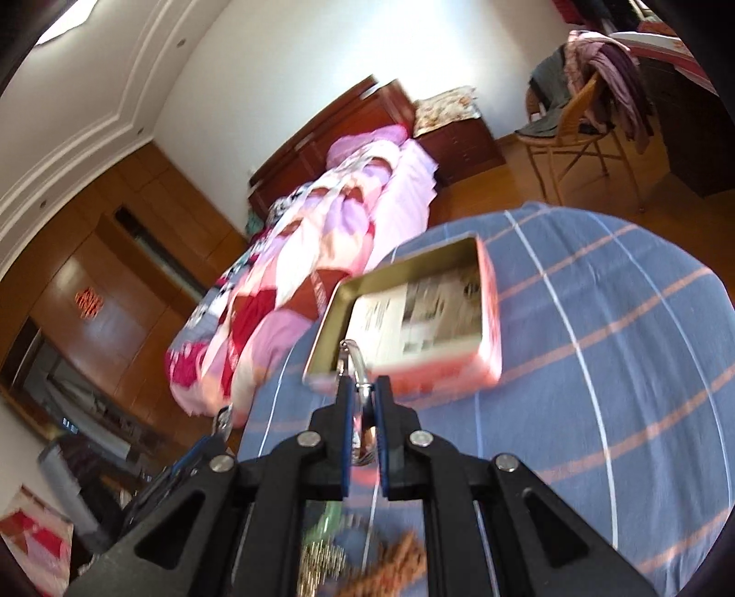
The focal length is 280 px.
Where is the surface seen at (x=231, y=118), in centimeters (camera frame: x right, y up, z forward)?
(-133.7, 205.6, 221.9)

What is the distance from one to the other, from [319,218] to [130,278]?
101.61 inches

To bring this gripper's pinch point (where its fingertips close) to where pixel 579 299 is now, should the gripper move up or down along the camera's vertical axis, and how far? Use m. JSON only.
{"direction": "up", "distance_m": 0.049}

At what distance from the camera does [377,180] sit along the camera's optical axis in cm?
124.6

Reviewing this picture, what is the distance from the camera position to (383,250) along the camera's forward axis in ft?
3.321

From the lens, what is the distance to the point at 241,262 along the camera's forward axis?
2.018m

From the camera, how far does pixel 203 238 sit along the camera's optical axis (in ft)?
9.871

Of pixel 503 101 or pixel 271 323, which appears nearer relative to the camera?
pixel 271 323

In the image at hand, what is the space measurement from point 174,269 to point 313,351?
3.145 meters

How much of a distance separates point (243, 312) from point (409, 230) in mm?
786

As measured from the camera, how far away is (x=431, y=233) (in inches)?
15.95

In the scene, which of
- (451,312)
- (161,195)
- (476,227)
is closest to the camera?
(451,312)

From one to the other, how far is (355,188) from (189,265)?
100.98 inches

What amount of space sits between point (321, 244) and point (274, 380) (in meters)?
0.592

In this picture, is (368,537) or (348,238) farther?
(348,238)

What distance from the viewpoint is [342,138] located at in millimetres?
1937

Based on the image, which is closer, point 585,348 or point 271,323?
point 585,348

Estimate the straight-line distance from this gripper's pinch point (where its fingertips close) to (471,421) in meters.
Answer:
0.120

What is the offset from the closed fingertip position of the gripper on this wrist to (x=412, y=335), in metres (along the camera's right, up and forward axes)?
(0.057, 0.013, 0.170)

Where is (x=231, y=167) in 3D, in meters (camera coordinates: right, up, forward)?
(-1.474, 1.690, 2.708)

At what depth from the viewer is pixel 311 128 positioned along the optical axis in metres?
2.077

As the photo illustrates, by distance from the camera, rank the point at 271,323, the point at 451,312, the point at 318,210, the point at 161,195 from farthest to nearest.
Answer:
the point at 161,195 → the point at 318,210 → the point at 271,323 → the point at 451,312

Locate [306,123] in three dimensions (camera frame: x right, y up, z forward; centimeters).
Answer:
(-48.3, 175.7, 213.7)

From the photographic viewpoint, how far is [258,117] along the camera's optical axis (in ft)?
7.113

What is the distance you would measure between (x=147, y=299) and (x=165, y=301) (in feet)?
0.693

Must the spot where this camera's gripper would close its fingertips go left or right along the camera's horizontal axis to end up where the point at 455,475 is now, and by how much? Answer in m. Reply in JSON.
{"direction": "right", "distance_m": 0.024}

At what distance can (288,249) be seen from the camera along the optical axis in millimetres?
971
